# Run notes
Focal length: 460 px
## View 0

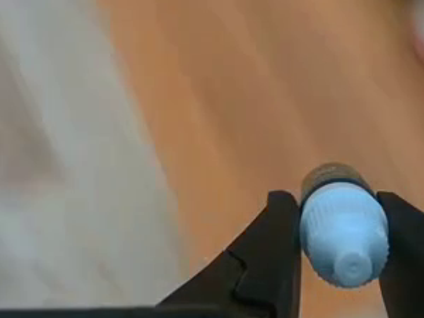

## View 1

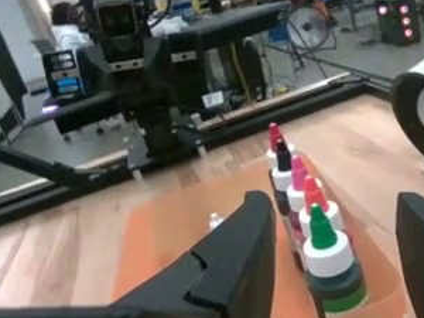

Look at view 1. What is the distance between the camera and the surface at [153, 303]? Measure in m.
0.062
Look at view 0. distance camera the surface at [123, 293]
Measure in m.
0.268
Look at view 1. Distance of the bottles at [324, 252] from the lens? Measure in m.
0.255
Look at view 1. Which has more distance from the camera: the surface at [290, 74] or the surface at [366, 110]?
surface at [290, 74]
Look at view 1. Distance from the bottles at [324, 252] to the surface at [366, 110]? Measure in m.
0.506
